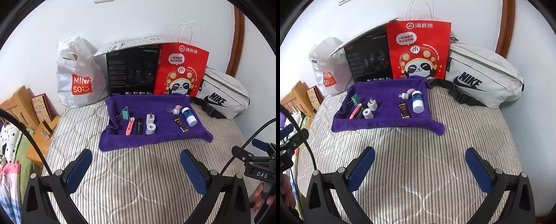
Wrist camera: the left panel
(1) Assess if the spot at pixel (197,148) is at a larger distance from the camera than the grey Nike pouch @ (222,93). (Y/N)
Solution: N.
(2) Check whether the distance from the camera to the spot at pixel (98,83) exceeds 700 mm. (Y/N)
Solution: N.
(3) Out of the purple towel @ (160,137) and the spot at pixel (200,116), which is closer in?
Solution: The purple towel @ (160,137).
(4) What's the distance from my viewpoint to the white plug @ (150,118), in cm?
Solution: 35.6 cm.
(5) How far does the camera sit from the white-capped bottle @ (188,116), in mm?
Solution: 368 mm.
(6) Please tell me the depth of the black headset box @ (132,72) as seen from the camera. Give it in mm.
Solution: 409 mm.
